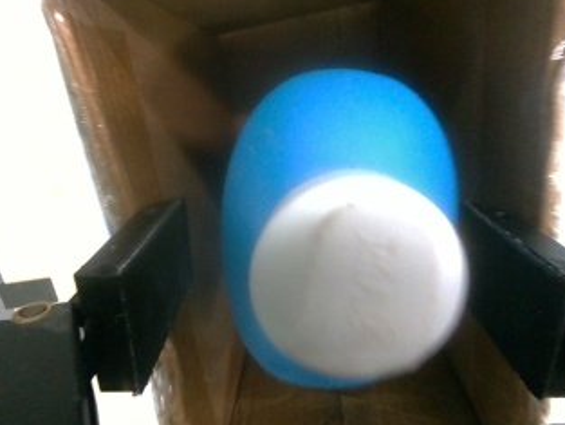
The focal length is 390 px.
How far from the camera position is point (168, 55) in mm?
135

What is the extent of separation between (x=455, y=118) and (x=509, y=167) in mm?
44

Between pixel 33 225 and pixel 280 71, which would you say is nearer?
pixel 280 71

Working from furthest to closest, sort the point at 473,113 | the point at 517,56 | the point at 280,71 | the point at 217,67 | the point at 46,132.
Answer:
1. the point at 46,132
2. the point at 280,71
3. the point at 217,67
4. the point at 473,113
5. the point at 517,56

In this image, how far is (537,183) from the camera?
8.4 cm

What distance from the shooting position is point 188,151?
0.14 meters

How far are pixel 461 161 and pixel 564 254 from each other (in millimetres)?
63

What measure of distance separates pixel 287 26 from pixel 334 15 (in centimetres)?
2.7

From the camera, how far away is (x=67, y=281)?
30.6 centimetres

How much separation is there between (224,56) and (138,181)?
6.29 inches

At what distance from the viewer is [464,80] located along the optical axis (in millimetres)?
120

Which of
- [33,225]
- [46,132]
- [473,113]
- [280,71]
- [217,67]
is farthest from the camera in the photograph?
[33,225]

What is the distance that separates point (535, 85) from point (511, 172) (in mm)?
20

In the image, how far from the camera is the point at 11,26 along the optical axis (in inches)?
10.01

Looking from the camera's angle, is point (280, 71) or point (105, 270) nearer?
point (105, 270)

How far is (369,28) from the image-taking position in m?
0.22

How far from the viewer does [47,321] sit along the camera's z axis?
6.3cm

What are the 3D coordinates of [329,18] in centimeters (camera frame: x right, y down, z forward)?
(2.7, -10.9, 22.0)

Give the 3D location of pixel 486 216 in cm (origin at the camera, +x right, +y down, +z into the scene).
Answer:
(4.3, 0.1, 8.3)

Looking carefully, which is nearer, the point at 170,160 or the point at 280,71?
the point at 170,160

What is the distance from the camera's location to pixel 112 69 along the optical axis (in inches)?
3.74

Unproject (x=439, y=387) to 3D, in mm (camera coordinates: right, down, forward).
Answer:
(58, 65, 144)

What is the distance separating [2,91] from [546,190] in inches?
12.69
